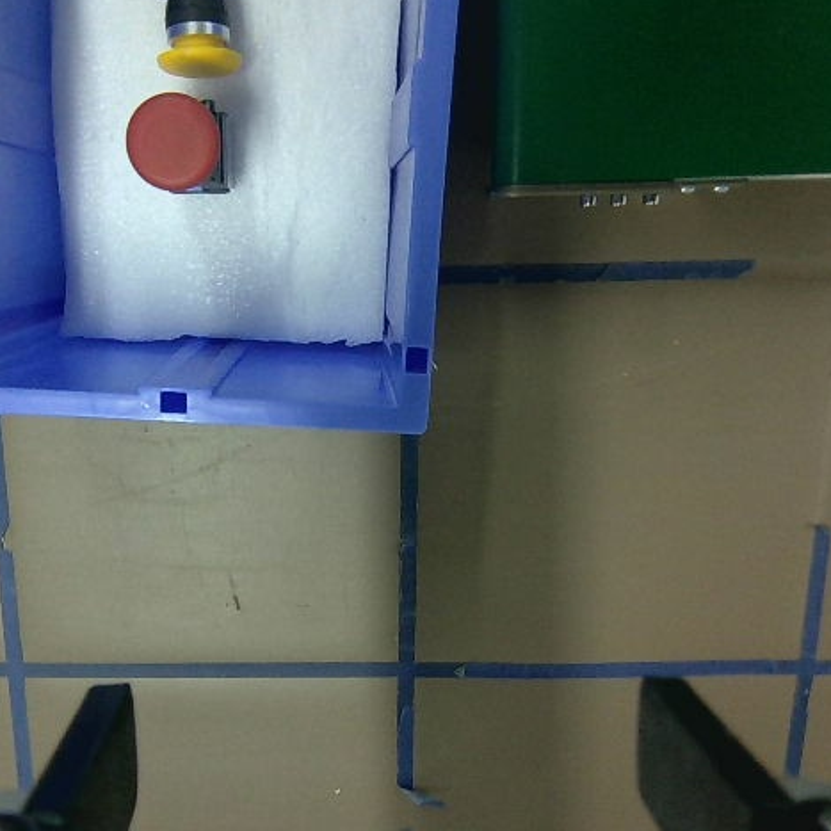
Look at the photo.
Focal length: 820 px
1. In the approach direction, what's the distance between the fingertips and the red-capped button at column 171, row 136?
19.0 centimeters.
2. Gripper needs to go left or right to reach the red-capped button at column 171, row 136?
Left.
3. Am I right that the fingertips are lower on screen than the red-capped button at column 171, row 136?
Yes.
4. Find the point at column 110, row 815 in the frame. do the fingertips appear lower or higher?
Higher.
